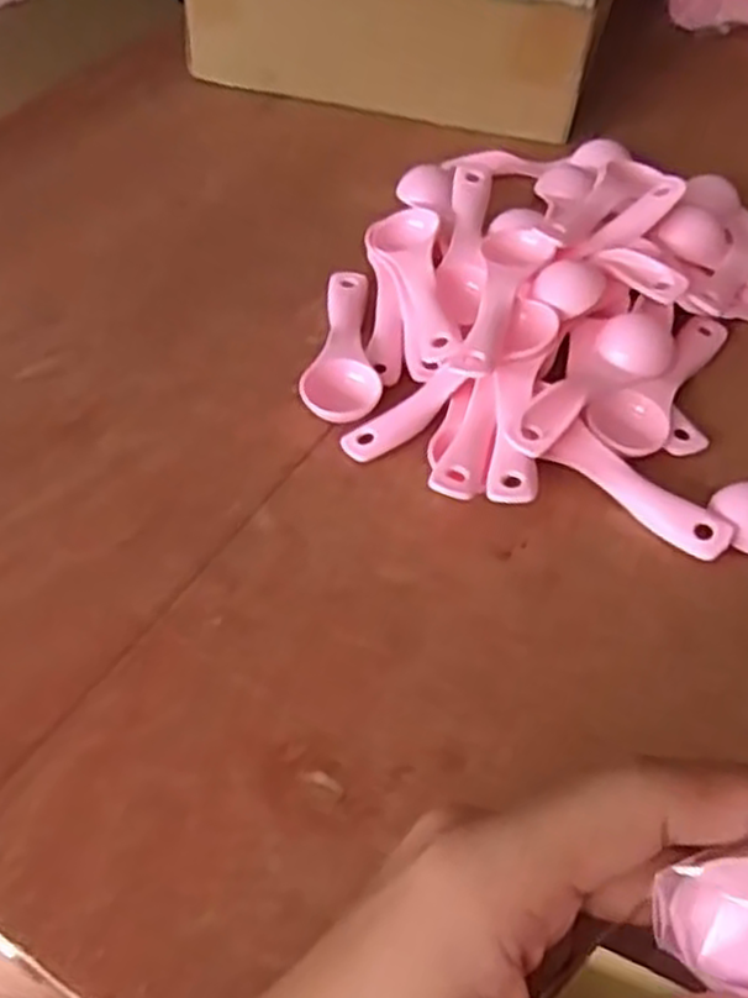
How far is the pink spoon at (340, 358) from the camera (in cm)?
46.8
